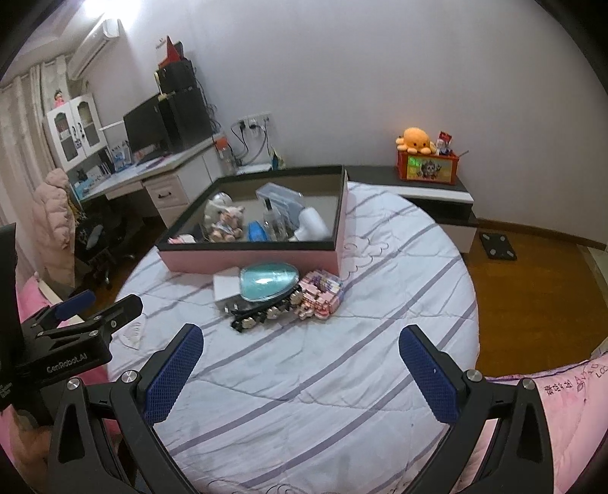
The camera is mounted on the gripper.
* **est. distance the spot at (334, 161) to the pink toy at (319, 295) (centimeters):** 129.2
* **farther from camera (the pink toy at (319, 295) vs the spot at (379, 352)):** pink toy at (319, 295)
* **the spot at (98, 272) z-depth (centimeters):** 159.3
